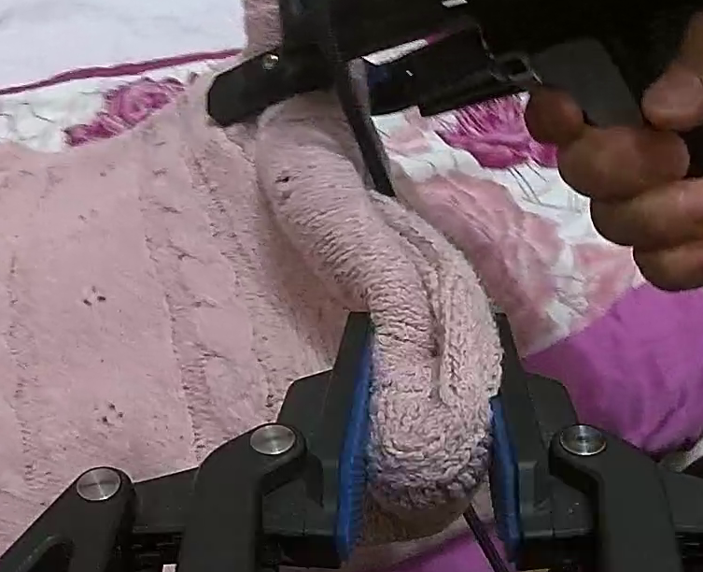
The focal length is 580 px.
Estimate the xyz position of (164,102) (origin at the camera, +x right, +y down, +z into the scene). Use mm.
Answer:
(-123, -113, 345)

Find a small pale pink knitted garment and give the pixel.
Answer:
(131, 305)

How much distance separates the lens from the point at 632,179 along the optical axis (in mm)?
126

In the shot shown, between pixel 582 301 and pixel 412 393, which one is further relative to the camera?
pixel 582 301

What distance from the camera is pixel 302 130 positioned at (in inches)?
5.75

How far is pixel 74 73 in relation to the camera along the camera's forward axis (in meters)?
0.343

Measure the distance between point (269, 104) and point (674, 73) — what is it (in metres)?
0.105

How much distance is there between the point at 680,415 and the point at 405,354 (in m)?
0.258

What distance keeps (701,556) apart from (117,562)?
0.270 ft

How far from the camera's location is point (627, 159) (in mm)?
125

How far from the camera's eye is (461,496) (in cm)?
10.2

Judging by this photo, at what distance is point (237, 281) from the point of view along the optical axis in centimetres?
15.3

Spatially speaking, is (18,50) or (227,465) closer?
(227,465)

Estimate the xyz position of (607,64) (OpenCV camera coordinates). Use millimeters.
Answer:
(65, -55, 128)

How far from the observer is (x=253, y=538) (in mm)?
71

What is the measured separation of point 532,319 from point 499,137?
13.8cm

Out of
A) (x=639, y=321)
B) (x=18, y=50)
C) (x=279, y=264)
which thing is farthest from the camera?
(x=18, y=50)

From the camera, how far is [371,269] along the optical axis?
0.126m
